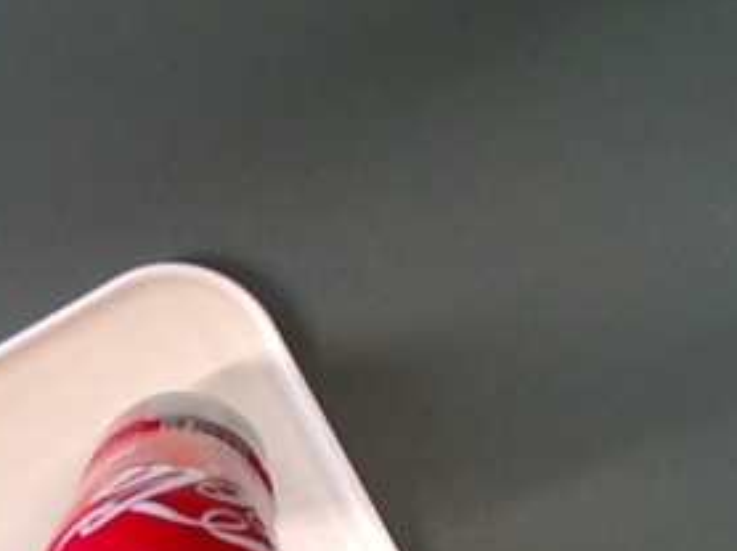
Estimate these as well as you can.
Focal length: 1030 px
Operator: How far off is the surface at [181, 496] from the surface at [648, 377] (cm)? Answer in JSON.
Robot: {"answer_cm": 19}
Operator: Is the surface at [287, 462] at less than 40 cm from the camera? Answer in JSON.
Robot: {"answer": true}
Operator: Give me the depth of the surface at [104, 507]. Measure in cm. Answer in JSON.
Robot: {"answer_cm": 18}
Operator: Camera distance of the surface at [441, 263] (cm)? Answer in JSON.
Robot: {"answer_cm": 32}
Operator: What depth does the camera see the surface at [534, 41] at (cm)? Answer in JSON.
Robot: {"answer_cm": 32}
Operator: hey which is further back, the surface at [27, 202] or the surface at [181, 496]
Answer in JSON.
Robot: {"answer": "surface at [27, 202]"}
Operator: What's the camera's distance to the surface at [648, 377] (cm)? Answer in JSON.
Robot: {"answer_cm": 33}
